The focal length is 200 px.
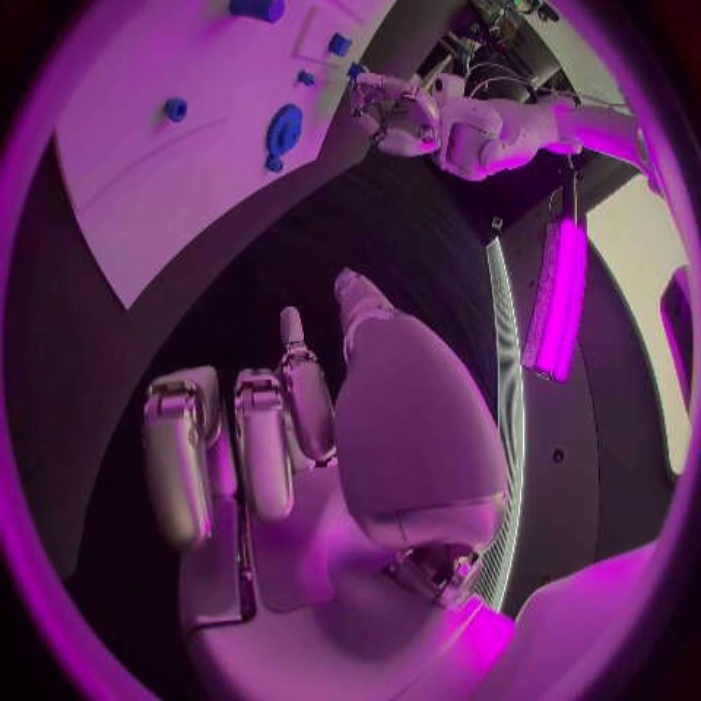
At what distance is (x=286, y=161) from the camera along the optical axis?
25.8cm

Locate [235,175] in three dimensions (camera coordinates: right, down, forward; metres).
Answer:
(-0.132, -0.169, 0.182)

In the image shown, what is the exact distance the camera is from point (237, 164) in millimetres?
170

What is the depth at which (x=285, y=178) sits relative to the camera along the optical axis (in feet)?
0.978

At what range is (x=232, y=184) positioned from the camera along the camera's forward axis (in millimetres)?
188

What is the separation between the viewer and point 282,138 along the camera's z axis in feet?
0.615

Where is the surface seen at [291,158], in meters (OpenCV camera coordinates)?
(-0.088, -0.256, 0.262)

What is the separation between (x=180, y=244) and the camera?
165 mm

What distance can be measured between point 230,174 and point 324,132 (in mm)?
227

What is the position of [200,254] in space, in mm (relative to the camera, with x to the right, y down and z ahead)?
(-198, -106, 218)

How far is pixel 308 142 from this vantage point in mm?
270

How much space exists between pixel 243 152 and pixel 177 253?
0.392 feet

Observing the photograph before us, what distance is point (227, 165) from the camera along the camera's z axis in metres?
0.157

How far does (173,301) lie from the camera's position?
0.684ft
